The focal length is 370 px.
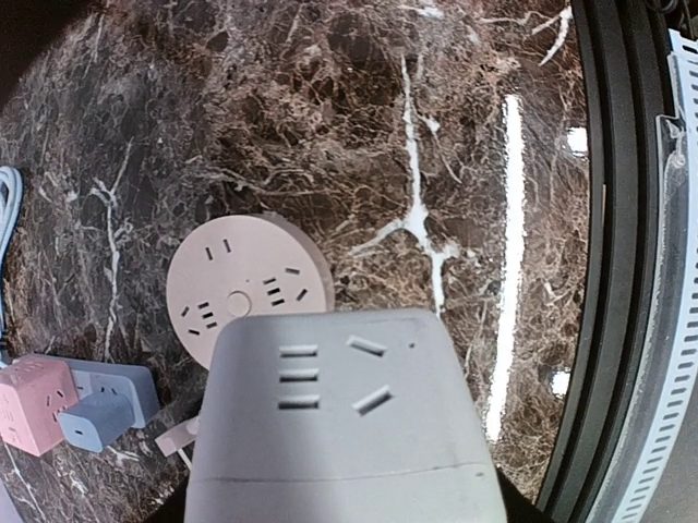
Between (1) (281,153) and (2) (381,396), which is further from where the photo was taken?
(1) (281,153)

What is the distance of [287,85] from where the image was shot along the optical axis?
214 millimetres

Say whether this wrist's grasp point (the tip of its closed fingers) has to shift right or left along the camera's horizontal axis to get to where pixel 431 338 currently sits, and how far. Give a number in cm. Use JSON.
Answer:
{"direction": "right", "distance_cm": 1.8}

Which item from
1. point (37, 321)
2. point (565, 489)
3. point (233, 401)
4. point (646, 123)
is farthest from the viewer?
point (37, 321)

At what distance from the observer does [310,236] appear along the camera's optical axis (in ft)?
0.74

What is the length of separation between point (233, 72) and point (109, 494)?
1.375 feet

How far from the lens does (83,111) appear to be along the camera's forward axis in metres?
0.24

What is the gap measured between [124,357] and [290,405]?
0.26 meters

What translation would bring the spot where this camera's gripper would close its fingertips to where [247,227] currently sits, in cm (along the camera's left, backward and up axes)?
(5.3, -10.7, 7.4)

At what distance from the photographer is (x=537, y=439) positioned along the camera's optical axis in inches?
8.66

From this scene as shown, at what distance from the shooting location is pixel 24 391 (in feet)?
0.62

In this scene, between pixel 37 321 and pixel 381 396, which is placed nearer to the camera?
pixel 381 396

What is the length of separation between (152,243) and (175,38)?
0.15 metres

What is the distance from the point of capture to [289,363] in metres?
0.07

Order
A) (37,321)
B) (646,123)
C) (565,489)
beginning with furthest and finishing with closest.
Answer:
(37,321), (565,489), (646,123)

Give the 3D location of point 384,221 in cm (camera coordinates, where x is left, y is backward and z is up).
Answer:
(-2.6, -21.7, 2.4)

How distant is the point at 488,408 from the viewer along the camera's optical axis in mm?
222

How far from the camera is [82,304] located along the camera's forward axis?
261mm

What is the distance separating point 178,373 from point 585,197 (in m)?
0.30

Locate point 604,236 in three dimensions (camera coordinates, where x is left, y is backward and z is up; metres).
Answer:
(-0.168, -0.197, 0.017)

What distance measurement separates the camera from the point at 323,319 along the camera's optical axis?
0.08 metres

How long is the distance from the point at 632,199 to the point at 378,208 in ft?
0.56

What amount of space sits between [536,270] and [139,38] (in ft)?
1.07

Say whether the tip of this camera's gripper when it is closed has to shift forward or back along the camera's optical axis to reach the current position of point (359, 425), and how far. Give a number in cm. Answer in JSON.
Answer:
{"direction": "back", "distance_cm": 3.0}

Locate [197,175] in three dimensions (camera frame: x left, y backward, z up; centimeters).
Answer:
(9.3, -23.0, 5.7)

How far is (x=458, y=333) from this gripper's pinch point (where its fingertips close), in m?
0.14

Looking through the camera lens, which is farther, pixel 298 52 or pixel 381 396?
pixel 298 52
